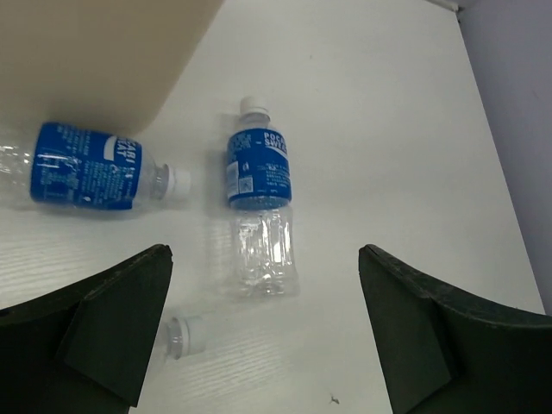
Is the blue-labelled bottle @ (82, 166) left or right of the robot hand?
Left.
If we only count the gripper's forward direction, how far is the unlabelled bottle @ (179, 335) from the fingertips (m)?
Around 0.009 m.
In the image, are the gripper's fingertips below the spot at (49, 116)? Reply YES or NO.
YES.
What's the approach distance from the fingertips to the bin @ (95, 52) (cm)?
Around 10.8 cm.
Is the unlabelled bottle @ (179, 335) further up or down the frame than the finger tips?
Down.
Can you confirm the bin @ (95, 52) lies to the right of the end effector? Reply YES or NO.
NO.
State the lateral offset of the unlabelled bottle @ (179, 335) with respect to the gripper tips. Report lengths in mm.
71 mm to the left.
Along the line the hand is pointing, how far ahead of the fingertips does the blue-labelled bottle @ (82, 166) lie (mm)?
Around 91 mm.
